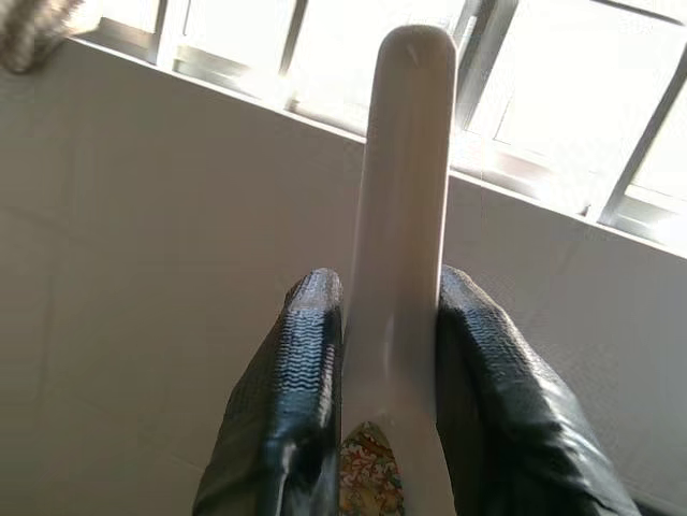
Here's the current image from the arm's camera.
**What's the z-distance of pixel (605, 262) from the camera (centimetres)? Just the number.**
40.4

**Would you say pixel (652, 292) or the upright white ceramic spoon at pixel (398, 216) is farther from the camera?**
pixel (652, 292)

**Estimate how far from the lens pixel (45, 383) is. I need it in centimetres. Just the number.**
61.2

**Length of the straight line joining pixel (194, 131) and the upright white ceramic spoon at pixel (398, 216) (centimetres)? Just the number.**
42.4

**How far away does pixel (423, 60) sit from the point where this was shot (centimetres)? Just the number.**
9.2

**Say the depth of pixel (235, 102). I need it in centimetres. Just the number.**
44.4

